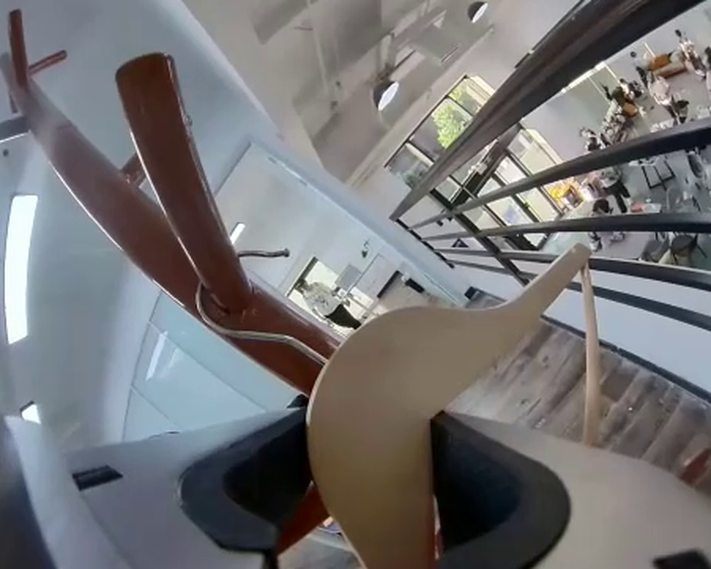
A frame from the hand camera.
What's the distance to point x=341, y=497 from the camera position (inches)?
2.8 inches.
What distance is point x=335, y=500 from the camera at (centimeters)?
7.0 centimeters.
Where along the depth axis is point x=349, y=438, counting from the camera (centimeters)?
7.8 centimeters.
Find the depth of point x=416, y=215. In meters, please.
4.552 meters.
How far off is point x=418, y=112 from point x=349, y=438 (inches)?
212.6 inches.
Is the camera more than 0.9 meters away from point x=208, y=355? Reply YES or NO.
YES.
